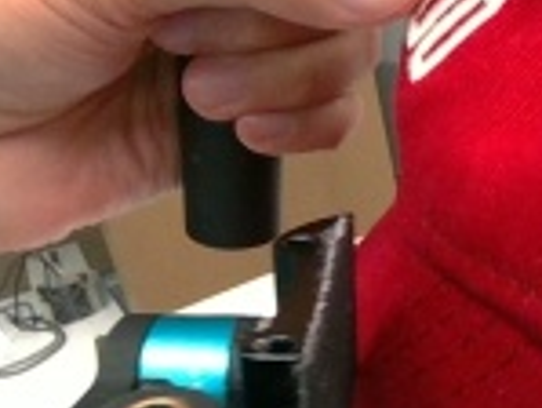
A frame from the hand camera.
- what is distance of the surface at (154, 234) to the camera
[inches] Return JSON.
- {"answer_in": 77}
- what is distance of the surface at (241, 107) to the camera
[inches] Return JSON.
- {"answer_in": 7}
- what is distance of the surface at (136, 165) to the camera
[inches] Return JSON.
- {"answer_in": 8}
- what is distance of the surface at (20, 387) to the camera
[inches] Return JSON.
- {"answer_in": 76}
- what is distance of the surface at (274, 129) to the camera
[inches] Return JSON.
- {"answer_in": 7}
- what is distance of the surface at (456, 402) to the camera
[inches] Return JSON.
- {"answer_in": 3}
